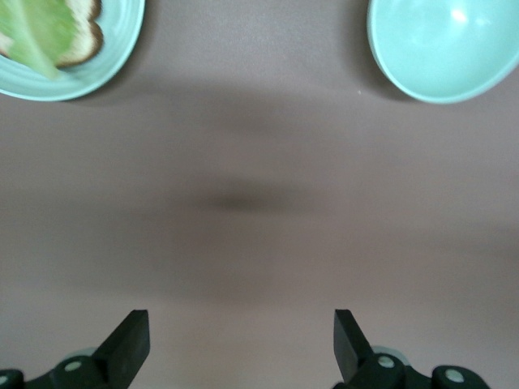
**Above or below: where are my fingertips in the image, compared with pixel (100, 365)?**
In the image, the fingertips are above pixel (100, 365).

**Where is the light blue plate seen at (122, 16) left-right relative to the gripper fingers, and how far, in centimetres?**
Around 11.0 centimetres to the left.

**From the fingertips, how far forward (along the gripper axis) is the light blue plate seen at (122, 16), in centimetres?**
12.2 centimetres more.

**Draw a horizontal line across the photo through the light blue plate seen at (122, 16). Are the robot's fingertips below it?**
Yes.

